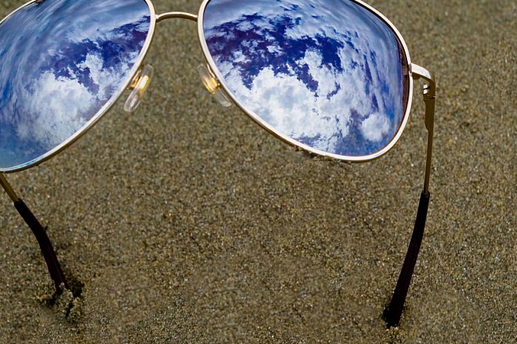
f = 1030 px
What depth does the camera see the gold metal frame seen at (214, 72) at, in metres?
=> 0.289 m
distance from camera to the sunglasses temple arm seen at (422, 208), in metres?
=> 0.325 m
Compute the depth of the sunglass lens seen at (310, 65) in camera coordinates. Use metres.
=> 0.303 m
